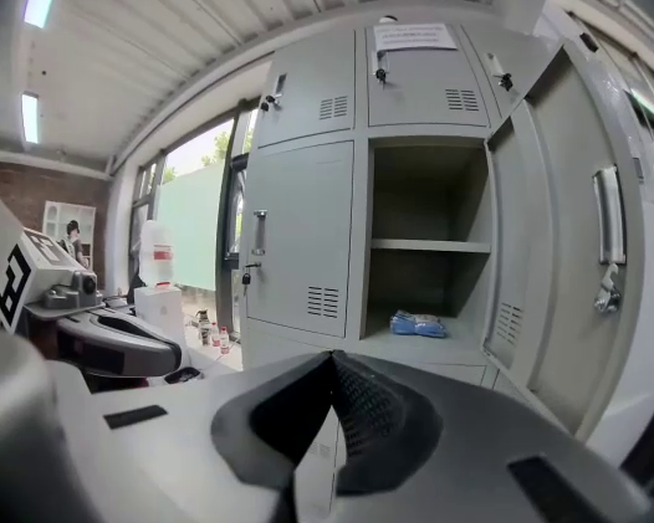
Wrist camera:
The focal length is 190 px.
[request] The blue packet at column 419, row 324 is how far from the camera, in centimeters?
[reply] 37.2 centimeters
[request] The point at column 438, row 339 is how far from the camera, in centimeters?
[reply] 34.9 centimeters
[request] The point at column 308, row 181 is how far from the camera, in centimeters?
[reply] 38.9 centimeters
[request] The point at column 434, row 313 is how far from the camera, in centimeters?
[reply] 54.7 centimeters
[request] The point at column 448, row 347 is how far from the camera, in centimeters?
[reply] 31.2 centimeters
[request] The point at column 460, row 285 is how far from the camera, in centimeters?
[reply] 48.8 centimeters
